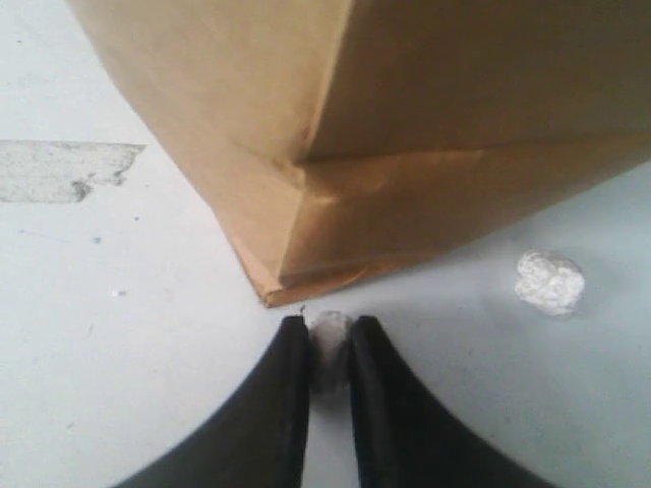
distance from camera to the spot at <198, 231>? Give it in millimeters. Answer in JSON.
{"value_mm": 141}
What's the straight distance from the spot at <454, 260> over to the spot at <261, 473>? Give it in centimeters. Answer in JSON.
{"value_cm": 10.3}
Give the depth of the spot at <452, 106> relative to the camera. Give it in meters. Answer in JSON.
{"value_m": 0.066}
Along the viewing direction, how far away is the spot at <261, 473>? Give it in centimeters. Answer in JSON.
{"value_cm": 6.1}
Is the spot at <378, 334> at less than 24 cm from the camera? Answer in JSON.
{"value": true}
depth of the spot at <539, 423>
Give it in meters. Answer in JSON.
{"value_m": 0.133}
